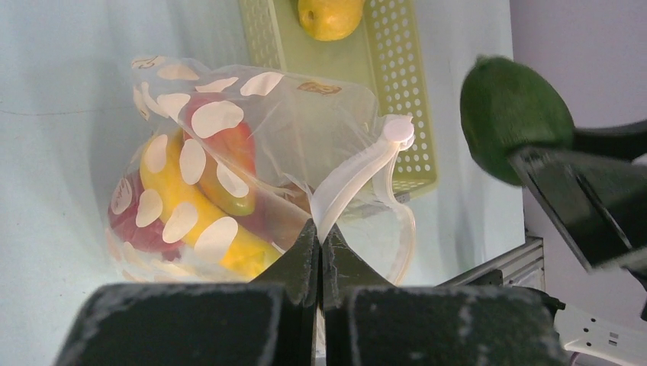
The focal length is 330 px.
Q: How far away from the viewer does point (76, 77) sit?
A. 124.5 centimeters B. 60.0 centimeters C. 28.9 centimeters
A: C.
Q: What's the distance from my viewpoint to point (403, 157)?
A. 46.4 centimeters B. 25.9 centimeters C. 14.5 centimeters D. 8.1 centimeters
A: A.
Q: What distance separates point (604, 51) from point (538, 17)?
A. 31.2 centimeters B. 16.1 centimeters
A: B.
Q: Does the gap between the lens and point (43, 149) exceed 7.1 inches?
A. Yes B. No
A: A.
